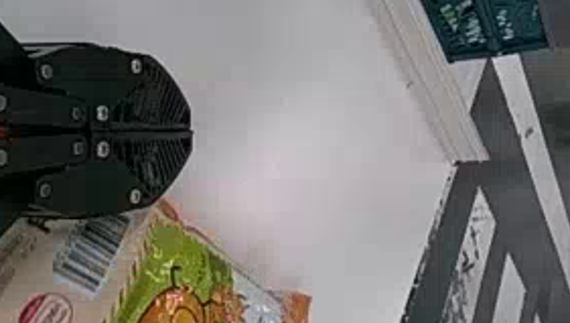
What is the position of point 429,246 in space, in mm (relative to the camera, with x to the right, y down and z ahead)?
(703, 415, 2123)

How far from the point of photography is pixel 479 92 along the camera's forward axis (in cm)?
265.5

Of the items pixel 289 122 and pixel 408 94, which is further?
pixel 408 94

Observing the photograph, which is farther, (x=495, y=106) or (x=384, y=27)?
(x=495, y=106)

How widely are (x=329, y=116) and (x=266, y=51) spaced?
0.083m

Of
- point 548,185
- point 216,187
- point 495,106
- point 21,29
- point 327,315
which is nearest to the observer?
point 21,29

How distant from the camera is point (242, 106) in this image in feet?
0.976

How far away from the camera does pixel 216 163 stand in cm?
28.3

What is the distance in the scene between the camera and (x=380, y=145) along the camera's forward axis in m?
0.420

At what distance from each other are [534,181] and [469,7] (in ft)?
12.004

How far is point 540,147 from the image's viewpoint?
3738 millimetres

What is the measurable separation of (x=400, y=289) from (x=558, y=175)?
15.357 ft

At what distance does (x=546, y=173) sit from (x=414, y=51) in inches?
163.27

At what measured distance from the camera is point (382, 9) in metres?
0.411

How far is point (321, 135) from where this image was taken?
1.172ft

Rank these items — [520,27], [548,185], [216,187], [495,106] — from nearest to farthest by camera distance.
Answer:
[216,187] → [520,27] → [495,106] → [548,185]

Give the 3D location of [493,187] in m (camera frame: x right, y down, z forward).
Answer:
(1.386, 0.178, 2.821)

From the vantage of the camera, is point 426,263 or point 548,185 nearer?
point 426,263

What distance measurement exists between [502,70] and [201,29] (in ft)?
10.493

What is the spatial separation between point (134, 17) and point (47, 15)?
44mm

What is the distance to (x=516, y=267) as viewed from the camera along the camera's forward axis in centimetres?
316.8

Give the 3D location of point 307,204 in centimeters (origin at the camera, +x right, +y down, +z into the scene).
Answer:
(1.8, 3.3, 34.5)

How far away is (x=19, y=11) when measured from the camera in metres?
0.205
